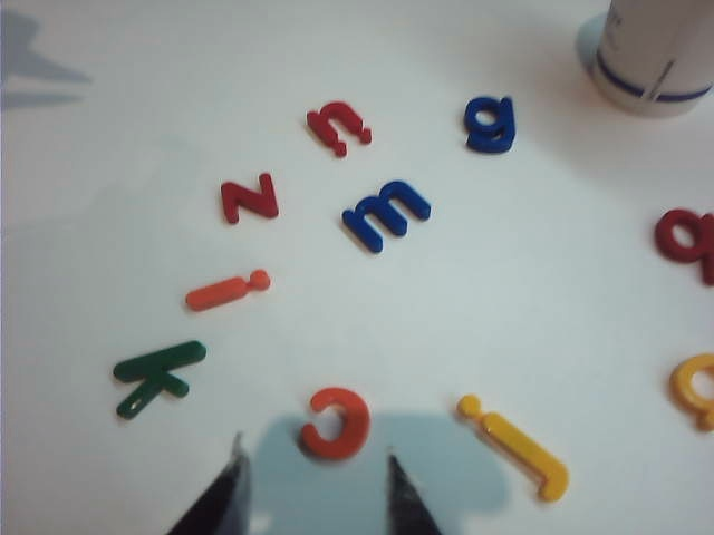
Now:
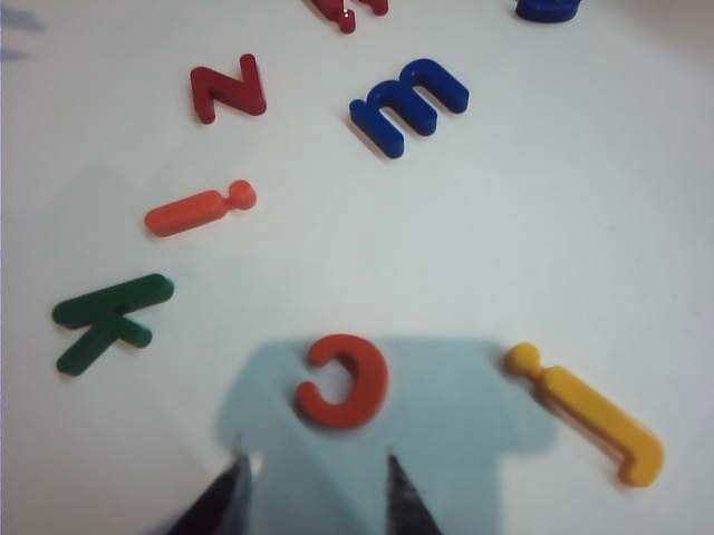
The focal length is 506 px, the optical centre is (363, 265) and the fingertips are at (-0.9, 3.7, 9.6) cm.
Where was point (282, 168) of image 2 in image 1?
[291, 260]
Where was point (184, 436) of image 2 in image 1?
[214, 465]
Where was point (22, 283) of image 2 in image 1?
[88, 347]
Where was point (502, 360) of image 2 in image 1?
[454, 407]
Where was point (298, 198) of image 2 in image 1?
[302, 283]
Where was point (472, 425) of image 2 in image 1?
[432, 456]
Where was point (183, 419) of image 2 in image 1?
[213, 452]
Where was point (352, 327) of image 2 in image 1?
[342, 382]
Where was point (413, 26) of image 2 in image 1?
[390, 153]
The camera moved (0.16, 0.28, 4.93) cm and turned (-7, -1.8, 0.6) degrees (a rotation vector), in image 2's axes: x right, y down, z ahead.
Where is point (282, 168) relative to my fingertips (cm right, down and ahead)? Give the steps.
Same point in image 1: (291, 260)
Lens distortion: small
Corrected for the turn = (291, 260) rotated by (7, 1.8, -0.6) degrees = (306, 199)
Disparity in y = 199 - 168 = 31 px
Pixels from centre = 199 - 265 = -66 px
Depth = (focal length × move down - pixels from centre × move ahead) / disparity = (506 × 0.28 - (-66) × 4.93) / 31 = (141.68 - (-325.38)) / 31 = 467.06 / 31 = 15.1 cm
Right of the camera = (x - centre x) × depth / focal length = (282 - 363) × 15.1 / 506 = -2.4 cm
Down from the camera = (y - centre y) × depth / focal length = (168 - 265) × 15.1 / 506 = -2.9 cm
Offset = (right, down, depth) - fingertips = (-2.4, -2.9, 15.1) - (-0.9, 3.7, 9.6) = (-1.5, -6.6, 5.5) cm
Between the fingers? no
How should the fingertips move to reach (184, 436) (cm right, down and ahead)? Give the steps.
Same point in image 1: (214, 465)
Lens distortion: small
Corrected for the turn = (214, 465) rotated by (7, 1.8, -0.6) degrees = (238, 397)
Disparity in x = 238 - 184 = 54 px
Pixels from centre = 238 - 363 = -125 px
Depth = (focal length × move right - pixels from centre × move ahead) / disparity = (506 × 0.16 - (-125) × 4.93) / 54 = (80.96 - (-616.25)) / 54 = 697.21 / 54 = 12.9 cm
Right of the camera = (x - centre x) × depth / focal length = (184 - 363) × 12.9 / 506 = -4.6 cm
Down from the camera = (y - centre y) × depth / focal length = (436 - 265) × 12.9 / 506 = 4.4 cm
Offset = (right, down, depth) - fingertips = (-4.6, 4.4, 12.9) - (-0.9, 3.7, 9.6) = (-3.7, 0.7, 3.3) cm
Between the fingers? no
